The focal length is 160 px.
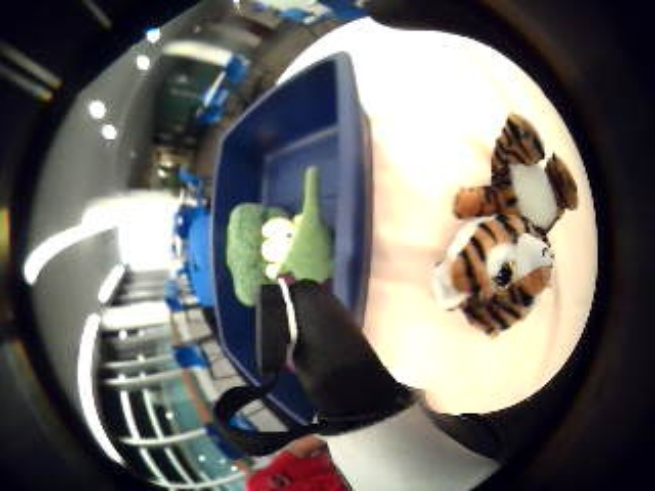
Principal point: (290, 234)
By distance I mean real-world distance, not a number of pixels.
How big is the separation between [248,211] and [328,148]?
0.140 meters

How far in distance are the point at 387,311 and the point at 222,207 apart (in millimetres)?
278

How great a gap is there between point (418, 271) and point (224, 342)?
326 mm

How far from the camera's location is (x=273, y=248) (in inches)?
7.13

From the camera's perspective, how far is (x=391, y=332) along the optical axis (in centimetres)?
14.7

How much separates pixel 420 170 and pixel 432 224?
54 millimetres

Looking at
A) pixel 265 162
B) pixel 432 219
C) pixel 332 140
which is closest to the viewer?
pixel 432 219

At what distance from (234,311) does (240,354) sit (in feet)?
0.260

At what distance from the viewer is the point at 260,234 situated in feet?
0.658

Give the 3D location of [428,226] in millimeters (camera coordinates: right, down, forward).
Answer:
(135, -9, 125)

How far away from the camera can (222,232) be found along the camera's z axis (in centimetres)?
24.9

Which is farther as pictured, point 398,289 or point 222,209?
point 222,209

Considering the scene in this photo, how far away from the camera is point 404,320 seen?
0.139 meters

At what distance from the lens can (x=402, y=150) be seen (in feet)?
0.432

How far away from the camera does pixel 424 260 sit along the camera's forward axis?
129mm

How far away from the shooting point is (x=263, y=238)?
0.659 feet

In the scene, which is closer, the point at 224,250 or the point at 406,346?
the point at 406,346

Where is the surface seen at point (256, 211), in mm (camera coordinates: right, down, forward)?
(-45, -31, 206)

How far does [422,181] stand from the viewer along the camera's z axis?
0.123 m

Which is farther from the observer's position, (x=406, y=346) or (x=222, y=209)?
(x=222, y=209)

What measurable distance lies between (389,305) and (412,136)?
18.7 centimetres

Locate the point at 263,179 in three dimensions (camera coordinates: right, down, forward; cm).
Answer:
(-5.2, -10.5, 28.4)

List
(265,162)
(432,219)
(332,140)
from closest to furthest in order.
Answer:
(432,219)
(332,140)
(265,162)
